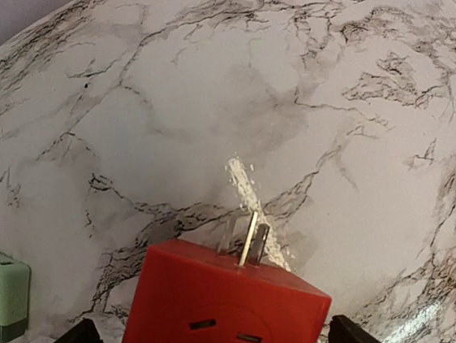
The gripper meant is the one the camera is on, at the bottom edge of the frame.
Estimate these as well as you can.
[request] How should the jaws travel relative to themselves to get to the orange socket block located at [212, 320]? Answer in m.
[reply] Left by 0.001 m, then up by 0.024 m, then back by 0.011 m.
